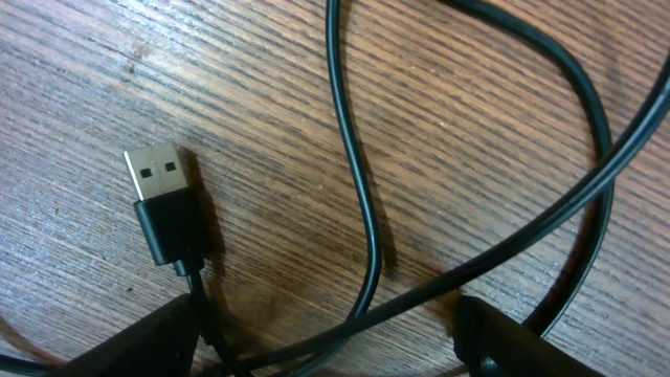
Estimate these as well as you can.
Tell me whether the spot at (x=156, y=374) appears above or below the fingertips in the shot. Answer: In the shot, the spot at (x=156, y=374) is below the fingertips.
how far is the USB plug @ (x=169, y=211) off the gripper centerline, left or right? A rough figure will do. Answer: Close to 4cm left.
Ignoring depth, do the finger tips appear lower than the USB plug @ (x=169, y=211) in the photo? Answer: Yes.
